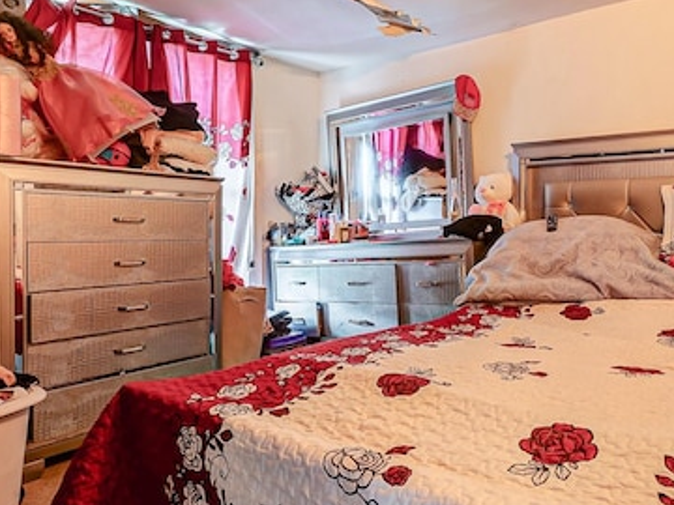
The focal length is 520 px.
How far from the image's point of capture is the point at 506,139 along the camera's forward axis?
292cm

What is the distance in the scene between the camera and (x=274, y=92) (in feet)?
12.6

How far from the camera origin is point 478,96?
3.02 metres

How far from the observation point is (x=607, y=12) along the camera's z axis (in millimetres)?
2475

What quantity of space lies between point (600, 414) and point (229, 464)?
0.60 m

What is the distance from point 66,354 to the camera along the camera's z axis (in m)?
2.34

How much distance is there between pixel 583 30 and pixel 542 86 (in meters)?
0.36

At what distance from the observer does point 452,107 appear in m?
3.10

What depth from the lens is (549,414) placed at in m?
0.80

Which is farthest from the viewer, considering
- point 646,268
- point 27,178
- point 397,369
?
point 27,178

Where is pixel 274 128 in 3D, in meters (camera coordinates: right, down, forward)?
(-0.41, -0.89, 3.84)

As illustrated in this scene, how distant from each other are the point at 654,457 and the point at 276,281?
3.22m

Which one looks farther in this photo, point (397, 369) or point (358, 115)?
point (358, 115)

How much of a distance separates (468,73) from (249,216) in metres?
1.74

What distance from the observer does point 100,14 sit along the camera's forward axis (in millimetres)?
2993

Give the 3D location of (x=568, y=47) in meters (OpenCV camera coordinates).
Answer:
(1.27, -1.13, 2.64)

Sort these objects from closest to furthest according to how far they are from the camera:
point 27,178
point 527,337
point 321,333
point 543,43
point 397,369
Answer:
point 397,369, point 527,337, point 27,178, point 543,43, point 321,333

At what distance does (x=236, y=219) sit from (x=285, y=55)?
1174mm

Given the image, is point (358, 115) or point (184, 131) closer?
point (184, 131)

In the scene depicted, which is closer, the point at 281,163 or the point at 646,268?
the point at 646,268

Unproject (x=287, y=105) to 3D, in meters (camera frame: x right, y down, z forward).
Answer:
(-0.32, -1.07, 3.89)

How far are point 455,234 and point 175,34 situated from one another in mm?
2031

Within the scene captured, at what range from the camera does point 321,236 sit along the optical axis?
3.63 meters
